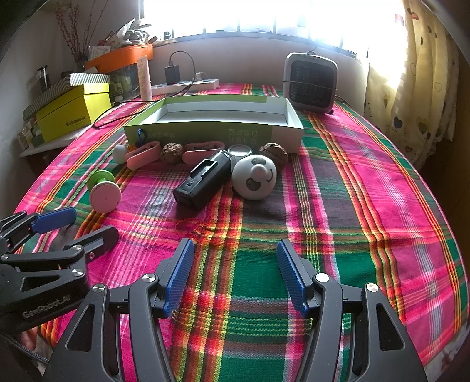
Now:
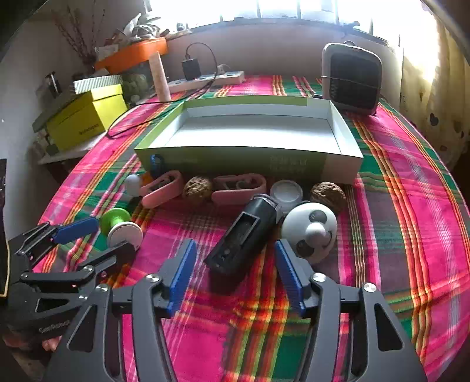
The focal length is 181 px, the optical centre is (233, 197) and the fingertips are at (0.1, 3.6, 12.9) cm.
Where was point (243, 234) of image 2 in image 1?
[204, 171]
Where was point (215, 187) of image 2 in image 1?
[186, 150]
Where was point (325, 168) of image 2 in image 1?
[272, 138]
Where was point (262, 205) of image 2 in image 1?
[220, 155]
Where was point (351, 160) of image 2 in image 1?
[293, 131]
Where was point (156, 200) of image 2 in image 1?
[138, 162]
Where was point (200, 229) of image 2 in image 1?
[172, 179]
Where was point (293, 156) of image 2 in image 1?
[246, 128]
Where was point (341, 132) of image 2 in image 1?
[291, 118]
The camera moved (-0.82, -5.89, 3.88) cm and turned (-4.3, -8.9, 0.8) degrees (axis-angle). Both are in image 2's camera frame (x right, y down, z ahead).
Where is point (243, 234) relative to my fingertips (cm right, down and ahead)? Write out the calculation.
Same point in image 1: (204, 171)
Lens distortion: small
Without the rotation = (204, 171) rotated by (4.3, 8.9, -0.8) degrees = (232, 158)
Shift in y = 158 - 234 = -76 px
Pixels from centre = 158 - 197 = -39 px
Depth = (focal length × move down - pixels from centre × move ahead) / shift = (181 × (-5.89) - (-39) × 3.88) / (-76) = (-1066.09 - (-151.32)) / (-76) = -914.77 / (-76) = 12.0 cm
Right of the camera = (x - centre x) × depth / focal length = (243 - 233) × 12.0 / 181 = 0.7 cm
Down from the camera = (y - centre y) × depth / focal length = (234 - 197) × 12.0 / 181 = 2.5 cm
From the fingertips = (right, down, depth) - fingertips = (0.7, 2.5, 12.0) - (0.1, 3.6, 12.9) = (0.6, -1.1, -0.9) cm
Between the fingers? maybe
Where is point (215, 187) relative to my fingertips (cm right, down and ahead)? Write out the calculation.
Same point in image 1: (186, 150)
Lens distortion: small
Without the rotation = (186, 150) rotated by (4.3, 8.9, -0.8) degrees = (214, 137)
Shift in y = 137 - 187 = -50 px
Pixels from centre = 137 - 197 = -60 px
Depth = (focal length × move down - pixels from centre × move ahead) / shift = (181 × (-5.89) - (-60) × 3.88) / (-50) = (-1066.09 - (-232.8)) / (-50) = -833.29 / (-50) = 16.7 cm
Right of the camera = (x - centre x) × depth / focal length = (215 - 233) × 16.7 / 181 = -1.7 cm
Down from the camera = (y - centre y) × depth / focal length = (187 - 197) × 16.7 / 181 = -0.9 cm
From the fingertips = (right, down, depth) - fingertips = (-1.7, -0.9, 16.7) - (0.1, 3.6, 12.9) = (-1.8, -4.5, 3.8) cm
Between the fingers? no
